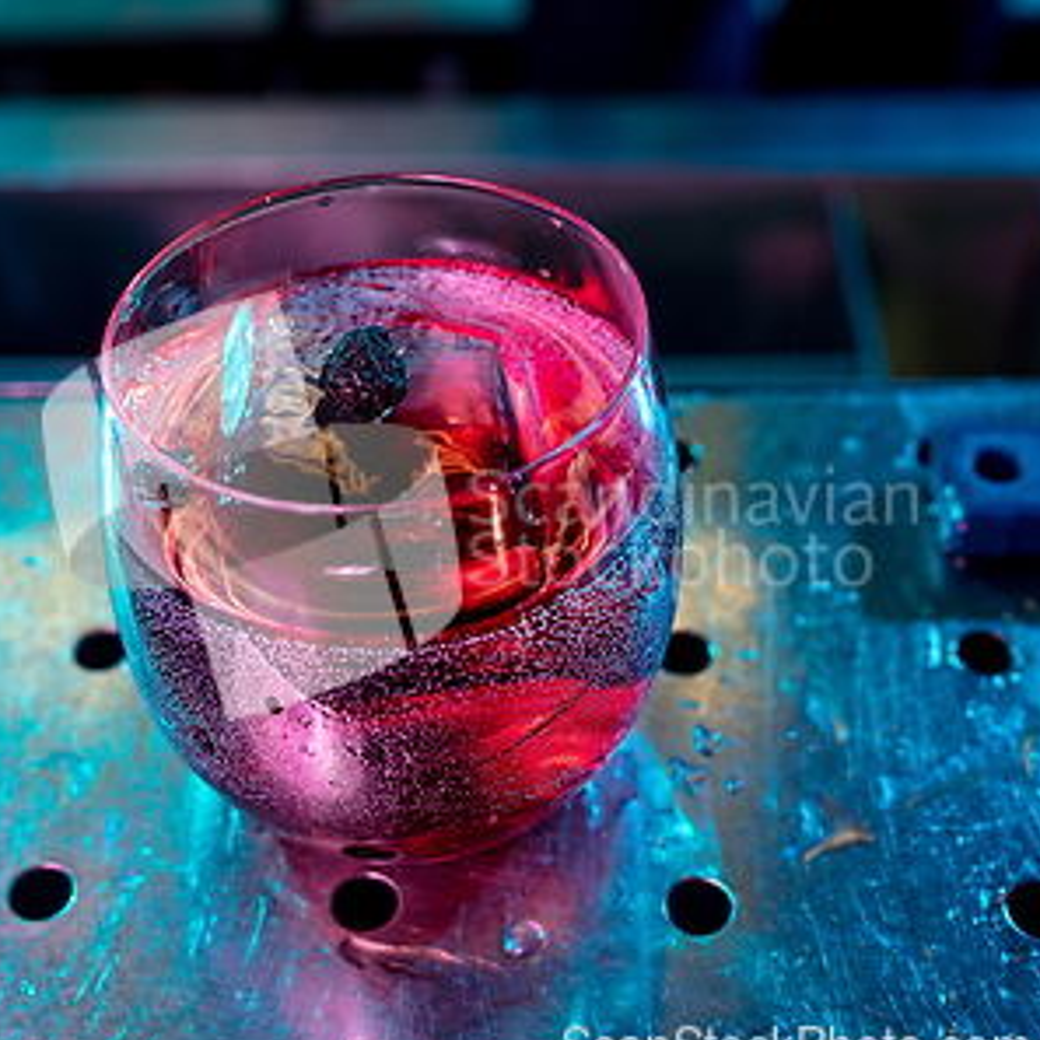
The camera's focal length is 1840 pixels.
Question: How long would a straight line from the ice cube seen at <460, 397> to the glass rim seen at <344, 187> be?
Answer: around 39 millimetres

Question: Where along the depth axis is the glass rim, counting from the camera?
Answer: around 281 millimetres

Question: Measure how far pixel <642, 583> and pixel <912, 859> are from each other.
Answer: around 63 millimetres

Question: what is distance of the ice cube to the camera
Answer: around 270 millimetres

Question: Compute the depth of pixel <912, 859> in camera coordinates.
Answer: around 276 millimetres

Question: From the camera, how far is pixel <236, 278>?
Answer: around 290 millimetres

